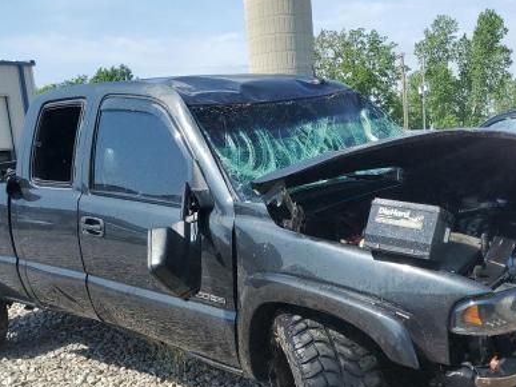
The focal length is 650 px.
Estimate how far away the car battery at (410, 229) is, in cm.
243.6
